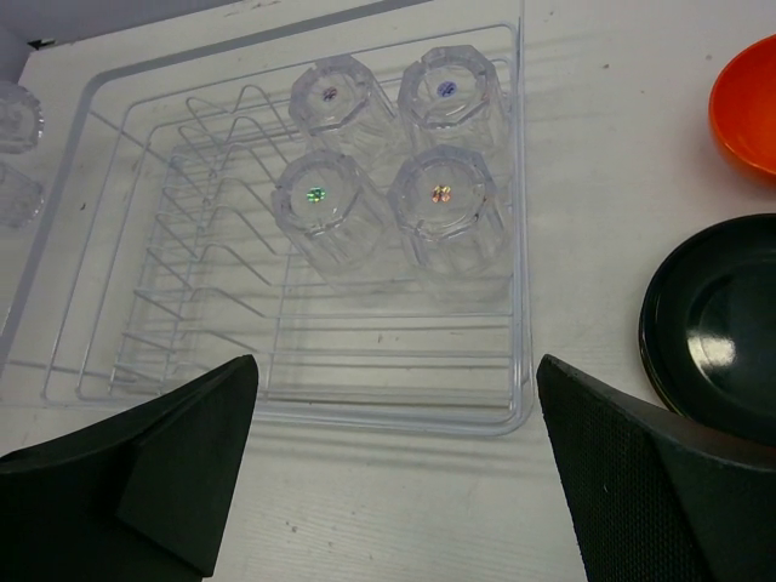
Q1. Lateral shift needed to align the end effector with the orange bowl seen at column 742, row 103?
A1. Right 235 mm.

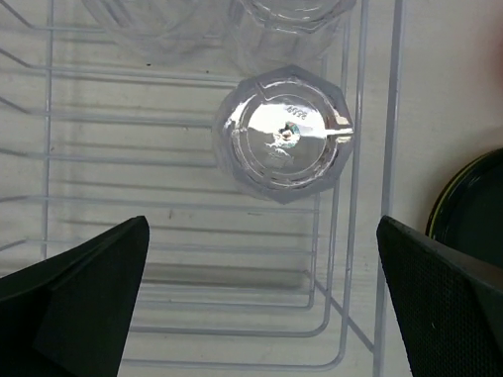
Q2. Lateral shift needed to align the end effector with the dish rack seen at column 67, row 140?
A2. Left 144 mm.

